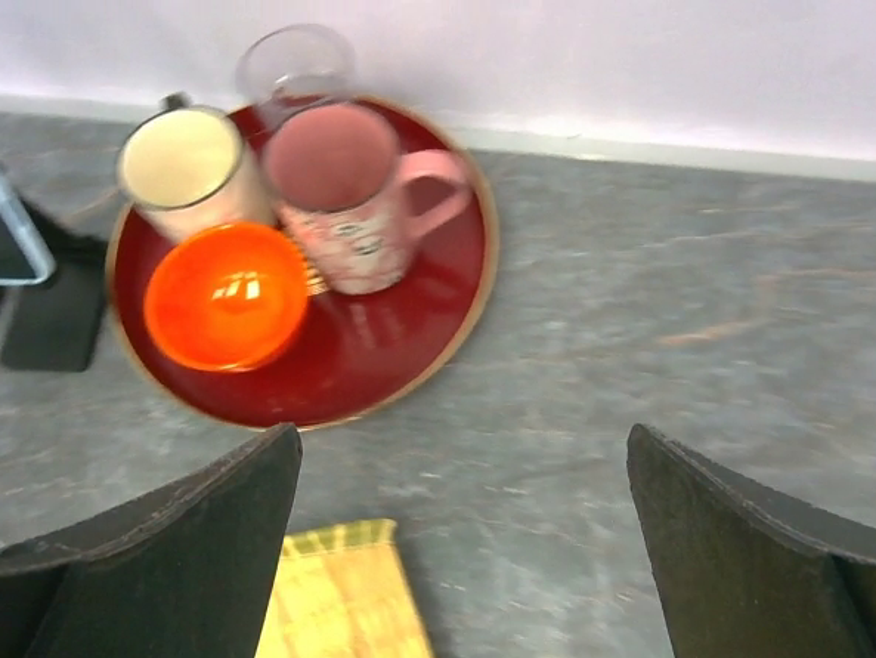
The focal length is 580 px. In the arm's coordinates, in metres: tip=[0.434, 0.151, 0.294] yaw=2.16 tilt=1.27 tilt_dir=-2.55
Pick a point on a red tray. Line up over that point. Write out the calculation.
Red tray: at (365, 351)
Spot straight below the gripper: (474, 540)
Offset right in the image ≈ -0.081 m
Offset up in the image ≈ 0.137 m
Image right, in the arm's axes = (cos(yaw), sin(yaw)) = (cos(2.16), sin(2.16)) = (-0.556, 0.831)
Image up, in the arm's axes = (-sin(yaw), cos(yaw)) = (-0.831, -0.556)
Move = offset right × image right + offset up × image up = -0.081 × (-0.556, 0.831) + 0.137 × (-0.831, -0.556) = (-0.069, -0.143) m
New position = tip + move = (0.434, 0.151) + (-0.069, -0.143) = (0.365, 0.008) m
Distance to move = √((-0.069)² + (-0.143)²) = 0.159 m
Lined up already (within 0.02 m)? 0.159 ≥ 0.02, so no
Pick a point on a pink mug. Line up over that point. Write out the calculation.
Pink mug: at (336, 169)
Spot straight below the gripper: (474, 540)
Offset right in the image ≈ -0.084 m
Offset up in the image ≈ 0.214 m
Image right, in the arm's axes = (cos(yaw), sin(yaw)) = (cos(2.16), sin(2.16)) = (-0.556, 0.831)
Image up, in the arm's axes = (-sin(yaw), cos(yaw)) = (-0.831, -0.556)
Move = offset right × image right + offset up × image up = -0.084 × (-0.556, 0.831) + 0.214 × (-0.831, -0.556) = (-0.131, -0.189) m
New position = tip + move = (0.434, 0.151) + (-0.131, -0.189) = (0.303, -0.038) m
Distance to move = √((-0.131)² + (-0.189)²) = 0.230 m
Lined up already (within 0.02 m)? 0.230 ≥ 0.02, so no
